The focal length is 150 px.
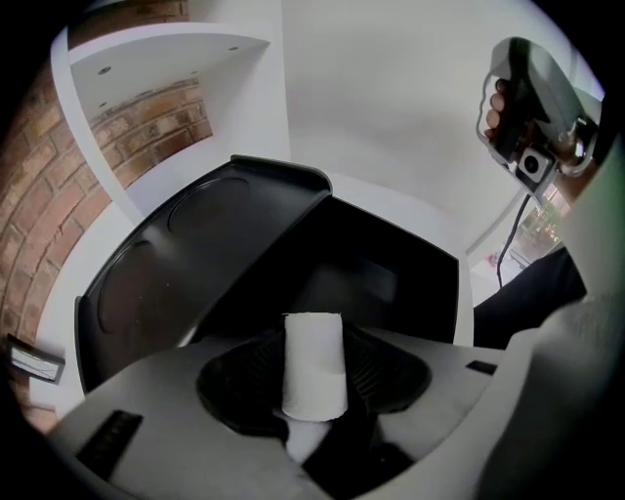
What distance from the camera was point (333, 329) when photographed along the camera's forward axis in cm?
8.9

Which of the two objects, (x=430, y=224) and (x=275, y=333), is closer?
(x=275, y=333)

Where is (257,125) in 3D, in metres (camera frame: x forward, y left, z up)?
(0.244, 0.118, 0.260)

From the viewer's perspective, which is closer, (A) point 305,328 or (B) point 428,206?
(A) point 305,328

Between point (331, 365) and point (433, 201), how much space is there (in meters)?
0.383

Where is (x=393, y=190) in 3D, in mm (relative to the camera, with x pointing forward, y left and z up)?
(306, -185, 136)

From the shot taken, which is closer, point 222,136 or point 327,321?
point 327,321

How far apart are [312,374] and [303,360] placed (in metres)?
0.010

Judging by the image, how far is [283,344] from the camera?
0.283 feet

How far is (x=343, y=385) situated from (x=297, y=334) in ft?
0.144

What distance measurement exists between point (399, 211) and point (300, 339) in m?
0.281

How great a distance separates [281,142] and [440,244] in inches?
14.68

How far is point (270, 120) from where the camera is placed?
23.2cm

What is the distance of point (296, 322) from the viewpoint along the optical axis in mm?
91

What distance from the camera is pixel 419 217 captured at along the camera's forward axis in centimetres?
25.2

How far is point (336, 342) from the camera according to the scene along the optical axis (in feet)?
0.278

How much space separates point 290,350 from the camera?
0.082 meters

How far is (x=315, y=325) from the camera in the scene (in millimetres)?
89

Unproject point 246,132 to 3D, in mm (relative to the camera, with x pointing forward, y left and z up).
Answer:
(260, 149, 261)

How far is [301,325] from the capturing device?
3.52 inches

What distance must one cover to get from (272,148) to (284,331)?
0.350 metres
